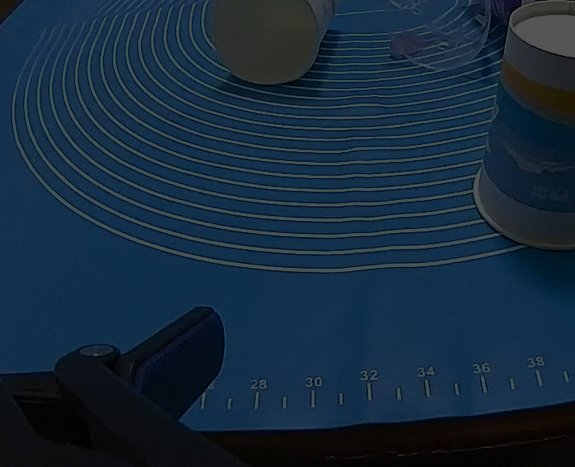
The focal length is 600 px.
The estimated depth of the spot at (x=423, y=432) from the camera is one hundred ninety-one millimetres.
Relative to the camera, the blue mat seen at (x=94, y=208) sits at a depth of two hundred ninety-five millimetres.
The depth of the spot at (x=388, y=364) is two hundred nine millimetres.
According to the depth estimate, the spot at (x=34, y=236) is two hundred eighty-eight millimetres from the camera.
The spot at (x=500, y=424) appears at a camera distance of one hundred eighty-six millimetres.
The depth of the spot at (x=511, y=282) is two hundred twenty-five millimetres.
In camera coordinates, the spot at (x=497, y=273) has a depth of two hundred thirty millimetres.
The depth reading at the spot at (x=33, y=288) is two hundred sixty-two millimetres.
